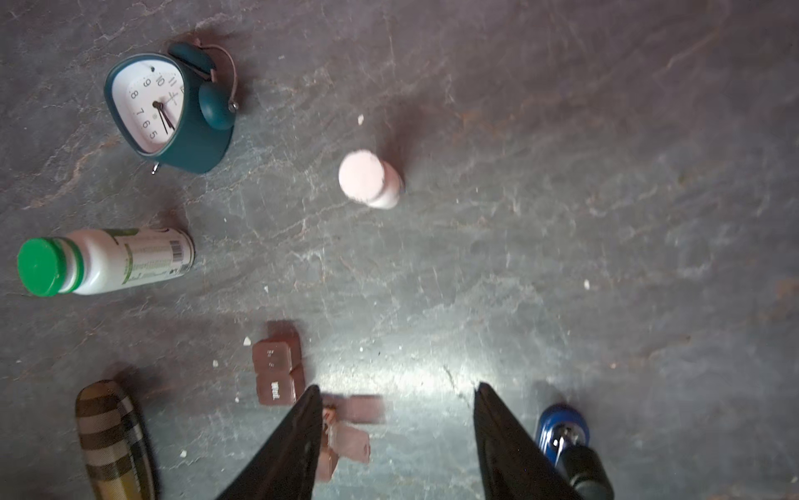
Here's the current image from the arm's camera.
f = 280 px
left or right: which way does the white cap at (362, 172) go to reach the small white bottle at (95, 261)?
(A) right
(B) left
(B) left
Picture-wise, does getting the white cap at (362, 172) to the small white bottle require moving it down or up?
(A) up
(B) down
(B) down
